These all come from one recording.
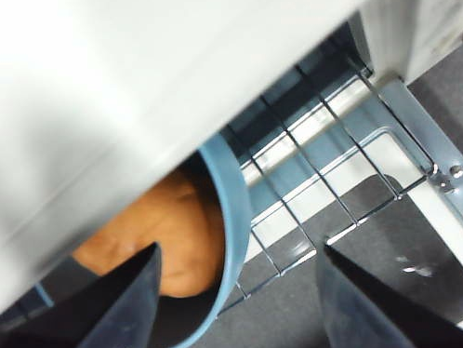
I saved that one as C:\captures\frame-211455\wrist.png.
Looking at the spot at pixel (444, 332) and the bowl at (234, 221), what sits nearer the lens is the spot at pixel (444, 332).
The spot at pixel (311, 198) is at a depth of 24.6 centimetres.
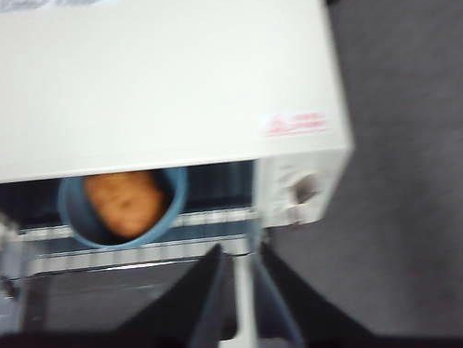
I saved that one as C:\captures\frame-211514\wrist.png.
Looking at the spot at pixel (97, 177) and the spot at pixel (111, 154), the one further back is the spot at pixel (97, 177).
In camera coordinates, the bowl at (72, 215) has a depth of 38.7 centimetres.
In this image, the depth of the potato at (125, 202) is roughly 38.4 centimetres.
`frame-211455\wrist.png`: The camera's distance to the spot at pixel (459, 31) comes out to 17.2 centimetres.
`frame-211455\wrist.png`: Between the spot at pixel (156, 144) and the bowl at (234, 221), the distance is 6.9 centimetres.
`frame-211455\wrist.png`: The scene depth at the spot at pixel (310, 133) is 23.8 centimetres.
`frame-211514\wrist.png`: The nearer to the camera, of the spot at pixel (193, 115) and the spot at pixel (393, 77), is the spot at pixel (193, 115).
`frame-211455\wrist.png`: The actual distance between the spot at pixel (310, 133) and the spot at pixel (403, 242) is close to 9.6 centimetres.
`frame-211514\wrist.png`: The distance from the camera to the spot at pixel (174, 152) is 32.8 centimetres.
